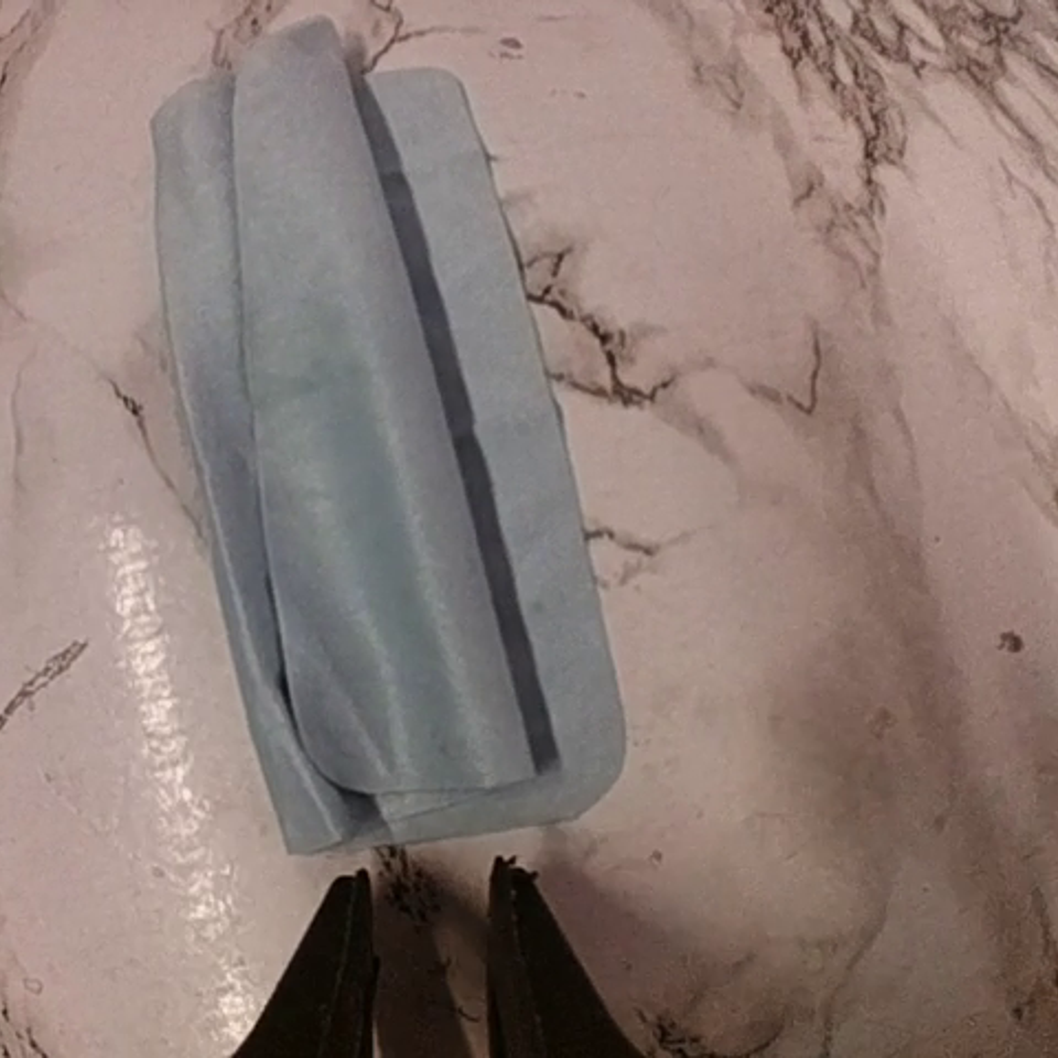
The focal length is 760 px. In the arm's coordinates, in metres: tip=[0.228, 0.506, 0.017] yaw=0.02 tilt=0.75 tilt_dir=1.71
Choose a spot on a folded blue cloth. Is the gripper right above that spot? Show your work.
Folded blue cloth: at (373, 444)
Going straight down, the gripper lands at: (434, 904)
Error right in the image ≈ -0.007 m
Error up in the image ≈ 0.064 m
Image right, in the arm's axes = (cos(yaw), sin(yaw)) = (cos(0.02), sin(0.02)) = (1.000, 0.020)
Image up, in the arm's axes = (-sin(yaw), cos(yaw)) = (-0.020, 1.000)
Move = error right × image right + error up × image up = -0.007 × (1.000, 0.020) + 0.064 × (-0.020, 1.000) = (-0.008, 0.064) m
New position = tip + move = (0.228, 0.506) + (-0.008, 0.064) = (0.220, 0.570) m
Distance to move = √((-0.008)² + 0.064²) = 0.064 m
Lined up (within 0.02 m)? 0.064 ≥ 0.02, so no
